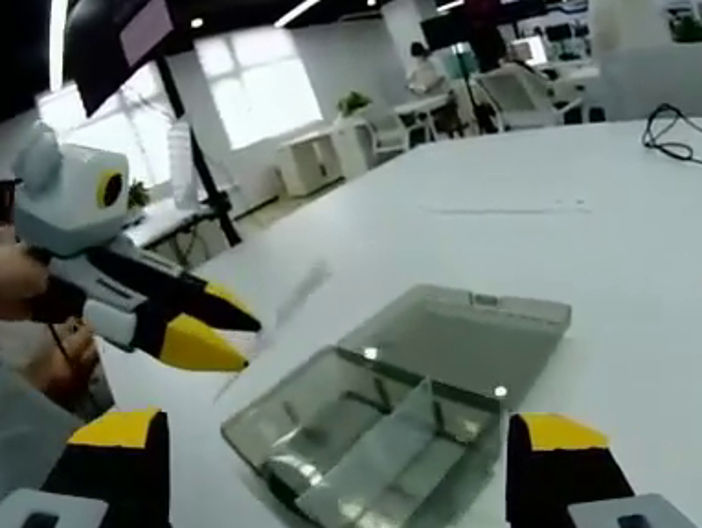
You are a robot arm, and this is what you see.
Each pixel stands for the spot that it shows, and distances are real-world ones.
how far away is the spot at (160, 162) from the spot at (127, 330)
Reply in plain English. -> The direct distance between the spot at (127, 330) and the spot at (160, 162) works out to 504.3 cm.
Could you work out the distance between the spot at (574, 256) and the spot at (467, 506)? Reply in plain English. -> Going straight from the spot at (574, 256) to the spot at (467, 506) covers 30.2 cm.
Is the spot at (460, 177) or is the spot at (541, 83) the farther one from the camera? Reply in plain English. -> Checking the spot at (460, 177) against the spot at (541, 83), the farther from the camera turns out to be the spot at (541, 83).
